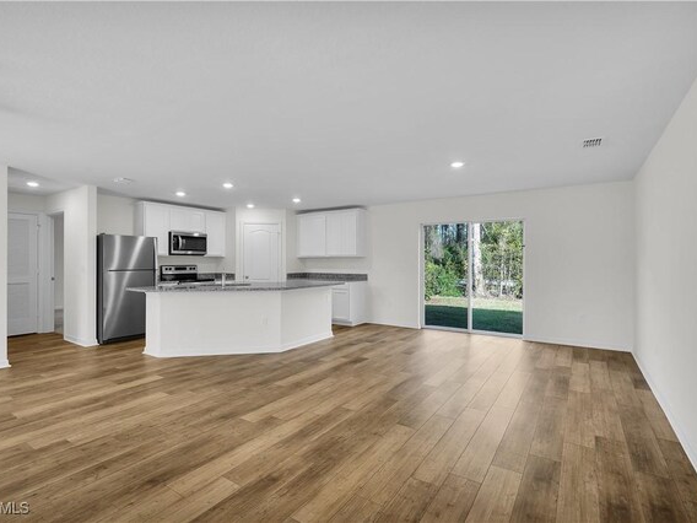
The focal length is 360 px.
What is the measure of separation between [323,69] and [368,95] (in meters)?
0.45

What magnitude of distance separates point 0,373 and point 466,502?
4.91 m

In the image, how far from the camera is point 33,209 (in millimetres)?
6194

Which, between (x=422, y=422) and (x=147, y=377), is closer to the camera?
(x=422, y=422)

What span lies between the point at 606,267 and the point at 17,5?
6.44 m

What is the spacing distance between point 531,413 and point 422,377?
1136 millimetres

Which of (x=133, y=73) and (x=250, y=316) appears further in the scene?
(x=250, y=316)

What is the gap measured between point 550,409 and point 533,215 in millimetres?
3515

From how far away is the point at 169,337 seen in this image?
4.66 m

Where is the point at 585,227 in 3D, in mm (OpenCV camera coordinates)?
(3457, -491, 5390)

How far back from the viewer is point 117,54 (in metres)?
1.96

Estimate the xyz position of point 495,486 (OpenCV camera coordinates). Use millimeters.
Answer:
(805, 1241, 2018)

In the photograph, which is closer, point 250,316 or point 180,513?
point 180,513

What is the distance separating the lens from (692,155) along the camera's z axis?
2.43 meters

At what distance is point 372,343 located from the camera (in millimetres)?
5553

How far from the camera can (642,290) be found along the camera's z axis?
171 inches

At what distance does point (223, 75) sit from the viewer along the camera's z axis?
2.20 metres

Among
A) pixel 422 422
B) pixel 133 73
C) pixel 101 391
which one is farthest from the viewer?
pixel 101 391

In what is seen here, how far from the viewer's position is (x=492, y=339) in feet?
19.0

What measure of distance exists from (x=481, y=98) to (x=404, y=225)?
14.5 feet

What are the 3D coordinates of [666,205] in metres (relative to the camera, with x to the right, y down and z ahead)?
(2.67, -0.47, 3.12)

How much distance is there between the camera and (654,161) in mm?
3642

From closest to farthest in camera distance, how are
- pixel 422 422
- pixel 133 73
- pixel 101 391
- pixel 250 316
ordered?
pixel 133 73
pixel 422 422
pixel 101 391
pixel 250 316
